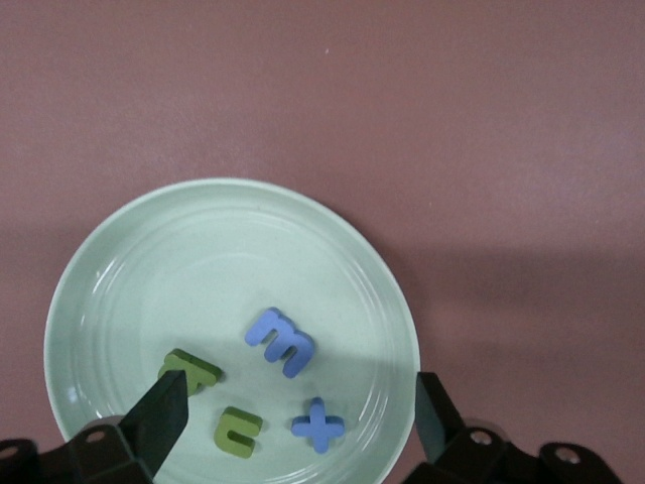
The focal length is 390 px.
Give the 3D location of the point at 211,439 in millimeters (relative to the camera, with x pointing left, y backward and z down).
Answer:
(68, -231, 115)

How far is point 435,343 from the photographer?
224 millimetres

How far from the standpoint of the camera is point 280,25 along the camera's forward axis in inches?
8.40

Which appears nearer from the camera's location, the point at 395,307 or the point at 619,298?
the point at 395,307

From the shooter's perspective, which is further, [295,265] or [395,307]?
[295,265]

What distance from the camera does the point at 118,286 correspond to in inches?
8.75

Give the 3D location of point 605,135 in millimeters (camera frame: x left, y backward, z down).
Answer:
(-152, -210, -60)

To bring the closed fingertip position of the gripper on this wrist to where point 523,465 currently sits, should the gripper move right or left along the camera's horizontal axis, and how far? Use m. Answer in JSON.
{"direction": "right", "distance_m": 0.062}

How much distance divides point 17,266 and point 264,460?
188 mm

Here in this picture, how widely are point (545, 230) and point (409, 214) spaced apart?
7.6cm

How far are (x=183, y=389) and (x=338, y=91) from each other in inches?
6.57

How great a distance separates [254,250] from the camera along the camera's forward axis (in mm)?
220

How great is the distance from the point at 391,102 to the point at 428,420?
16.1 centimetres

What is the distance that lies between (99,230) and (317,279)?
11.7 centimetres

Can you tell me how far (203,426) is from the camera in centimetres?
23.1

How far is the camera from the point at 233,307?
0.223 m

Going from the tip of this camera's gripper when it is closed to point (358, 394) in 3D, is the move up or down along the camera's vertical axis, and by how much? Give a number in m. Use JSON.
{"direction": "down", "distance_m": 0.022}

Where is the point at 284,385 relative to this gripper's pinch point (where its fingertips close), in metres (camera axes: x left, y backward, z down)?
(0.013, -0.062, 0.018)

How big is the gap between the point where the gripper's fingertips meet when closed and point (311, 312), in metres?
0.062

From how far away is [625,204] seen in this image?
213 mm

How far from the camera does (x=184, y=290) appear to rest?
0.224 metres

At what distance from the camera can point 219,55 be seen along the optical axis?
0.216 m

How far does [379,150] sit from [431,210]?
4.4cm

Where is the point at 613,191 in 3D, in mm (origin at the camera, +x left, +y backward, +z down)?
(-158, -212, -30)

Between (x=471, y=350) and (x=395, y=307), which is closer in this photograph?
(x=395, y=307)
